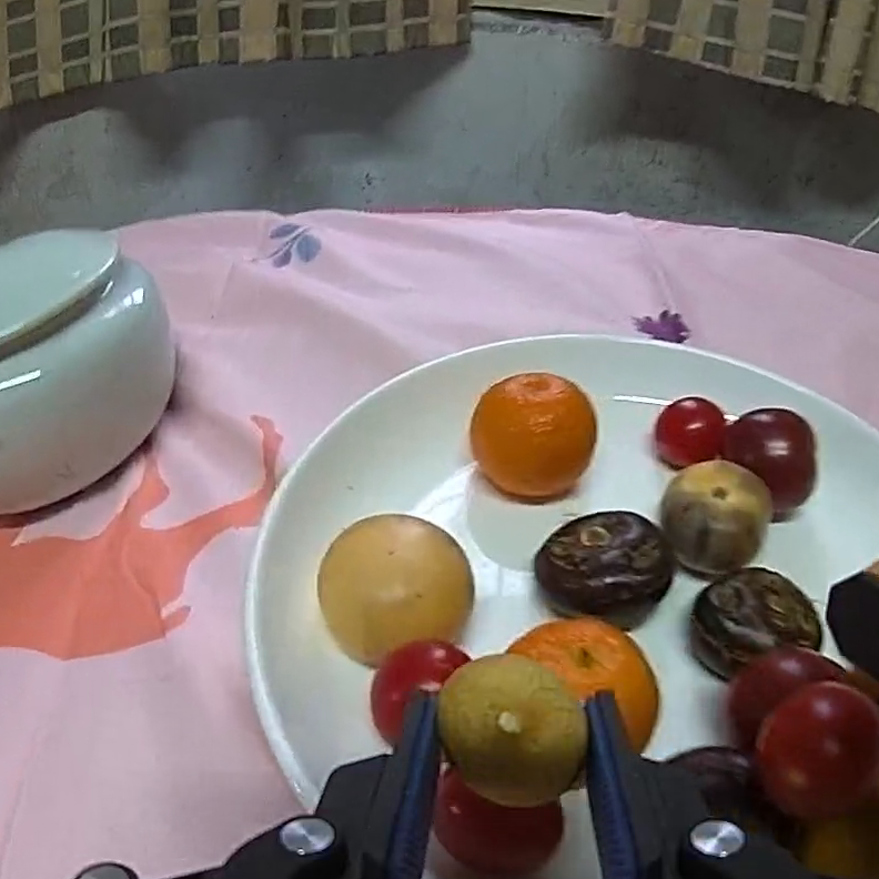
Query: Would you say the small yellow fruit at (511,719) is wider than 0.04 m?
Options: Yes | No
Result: No
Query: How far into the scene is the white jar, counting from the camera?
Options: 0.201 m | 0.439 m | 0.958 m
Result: 0.201 m
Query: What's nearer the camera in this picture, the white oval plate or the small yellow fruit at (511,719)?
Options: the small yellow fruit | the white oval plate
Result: the small yellow fruit
